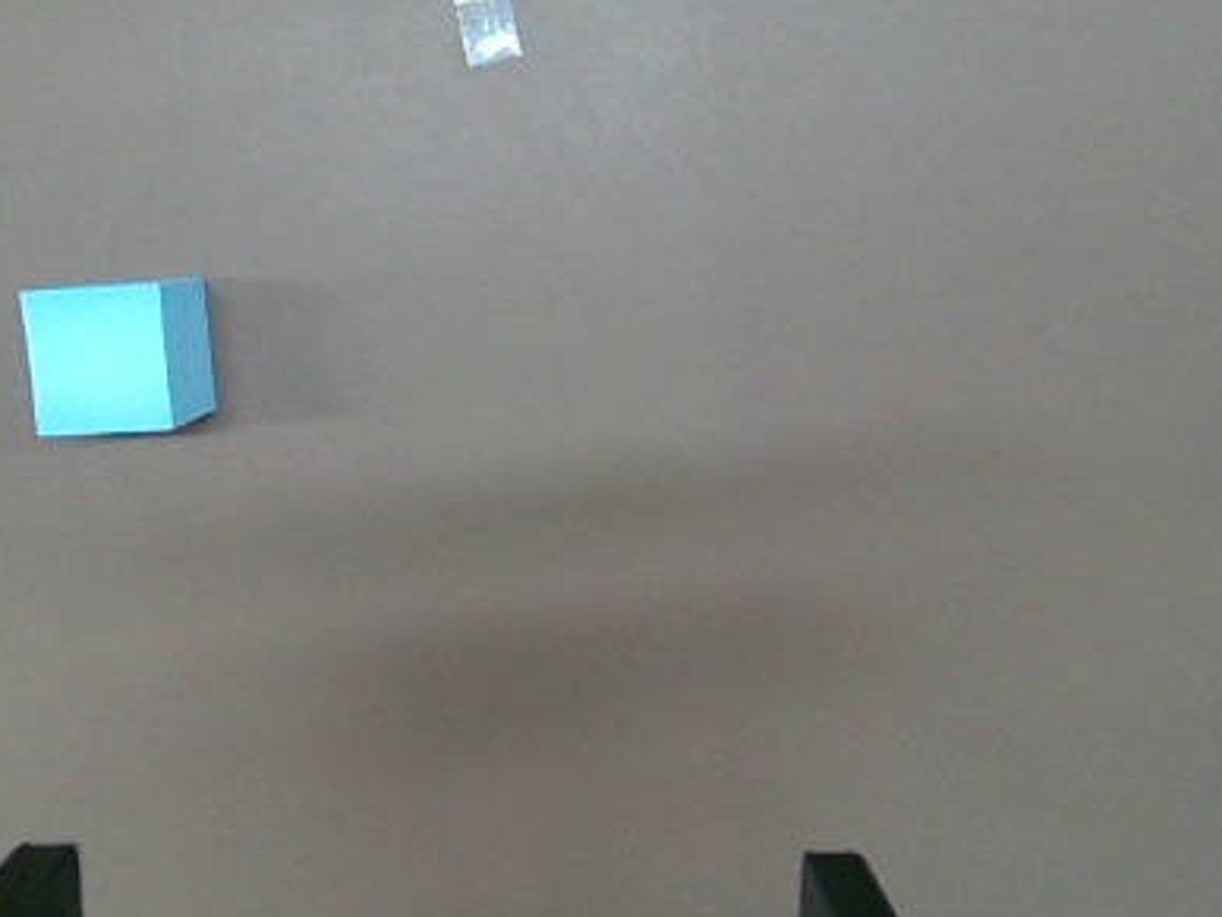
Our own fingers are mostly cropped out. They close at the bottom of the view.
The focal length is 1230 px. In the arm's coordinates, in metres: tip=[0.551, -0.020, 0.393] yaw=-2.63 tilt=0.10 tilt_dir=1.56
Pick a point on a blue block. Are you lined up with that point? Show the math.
Blue block: at (118, 351)
Where the gripper would land: (545, 394)
Offset right in the image ≈ -0.172 m
Offset up in the image ≈ 0.031 m
Image right, in the arm's axes = (cos(yaw), sin(yaw)) = (cos(-2.63), sin(-2.63)) = (-0.872, -0.490)
Image up, in the arm's axes = (-sin(yaw), cos(yaw)) = (0.490, -0.872)
Move = offset right × image right + offset up × image up = -0.172 × (-0.872, -0.490) + 0.031 × (0.490, -0.872) = (0.165, 0.057) m
New position = tip + move = (0.551, -0.020) + (0.165, 0.057) = (0.716, 0.037) m
Length of the move = √(0.165² + 0.057²) = 0.175 m
Lined up (within 0.02 m)? 0.175 ≥ 0.02, so no
